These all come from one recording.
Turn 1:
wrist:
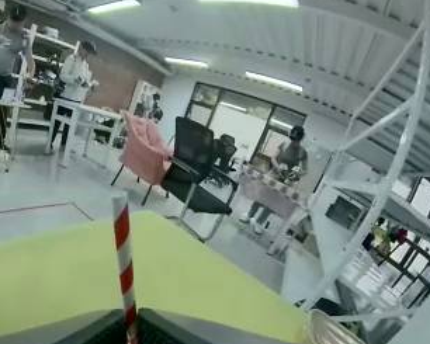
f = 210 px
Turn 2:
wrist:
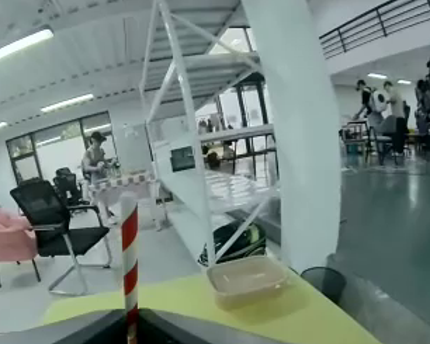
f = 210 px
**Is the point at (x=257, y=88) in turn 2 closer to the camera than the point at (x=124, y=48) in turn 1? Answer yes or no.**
No

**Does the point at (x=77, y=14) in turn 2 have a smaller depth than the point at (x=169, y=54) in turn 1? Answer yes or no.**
Yes

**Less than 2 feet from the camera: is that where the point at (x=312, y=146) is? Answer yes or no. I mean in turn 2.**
No

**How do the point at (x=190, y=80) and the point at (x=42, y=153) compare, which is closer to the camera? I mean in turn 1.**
The point at (x=42, y=153)

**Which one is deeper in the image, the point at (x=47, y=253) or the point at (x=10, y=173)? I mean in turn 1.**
The point at (x=10, y=173)

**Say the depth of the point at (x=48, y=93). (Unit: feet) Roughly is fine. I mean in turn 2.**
About 12 feet

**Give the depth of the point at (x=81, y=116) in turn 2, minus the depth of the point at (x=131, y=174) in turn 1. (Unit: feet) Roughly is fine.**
4 feet

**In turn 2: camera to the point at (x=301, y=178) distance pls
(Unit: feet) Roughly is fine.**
About 4 feet

